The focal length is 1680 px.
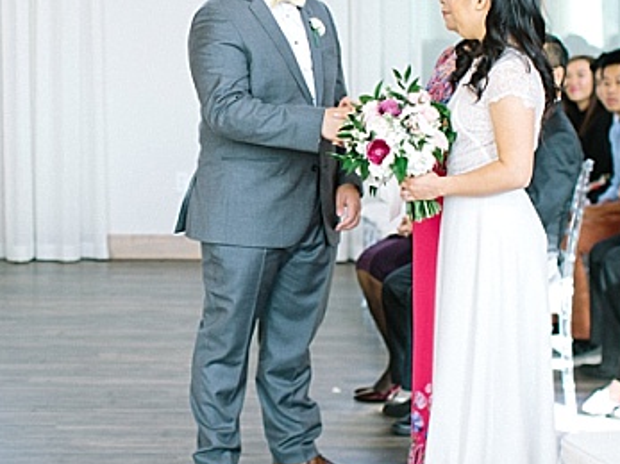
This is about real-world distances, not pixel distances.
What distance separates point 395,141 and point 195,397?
1077mm

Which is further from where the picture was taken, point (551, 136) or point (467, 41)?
point (551, 136)

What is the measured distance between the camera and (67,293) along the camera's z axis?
9265 mm

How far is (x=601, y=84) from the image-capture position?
25.7ft

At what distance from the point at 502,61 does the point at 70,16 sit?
6727mm

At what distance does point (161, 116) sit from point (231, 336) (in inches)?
244

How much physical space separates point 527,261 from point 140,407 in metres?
2.33

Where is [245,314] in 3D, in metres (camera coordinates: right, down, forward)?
(-0.19, 0.24, 4.85)

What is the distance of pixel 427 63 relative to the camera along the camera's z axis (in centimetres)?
1111

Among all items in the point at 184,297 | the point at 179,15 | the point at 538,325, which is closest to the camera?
the point at 538,325

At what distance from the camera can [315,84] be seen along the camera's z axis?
489 cm

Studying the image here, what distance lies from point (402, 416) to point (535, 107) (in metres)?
2.08

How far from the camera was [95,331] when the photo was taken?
7.99 m

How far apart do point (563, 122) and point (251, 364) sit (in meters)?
2.08

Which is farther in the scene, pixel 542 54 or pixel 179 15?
pixel 179 15

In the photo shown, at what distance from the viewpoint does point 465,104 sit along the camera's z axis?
4.44 meters

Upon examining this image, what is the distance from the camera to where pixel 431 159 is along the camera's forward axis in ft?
14.4

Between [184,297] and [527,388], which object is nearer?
[527,388]

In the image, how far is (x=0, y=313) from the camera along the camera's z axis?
8.51 metres

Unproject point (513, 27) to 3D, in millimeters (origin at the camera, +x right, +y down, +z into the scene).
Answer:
(519, -523, 4309)

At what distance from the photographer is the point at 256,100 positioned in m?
4.66

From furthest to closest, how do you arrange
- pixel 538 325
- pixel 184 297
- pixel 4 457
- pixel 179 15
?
1. pixel 179 15
2. pixel 184 297
3. pixel 4 457
4. pixel 538 325

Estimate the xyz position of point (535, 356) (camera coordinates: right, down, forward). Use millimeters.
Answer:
(566, 312, 4313)
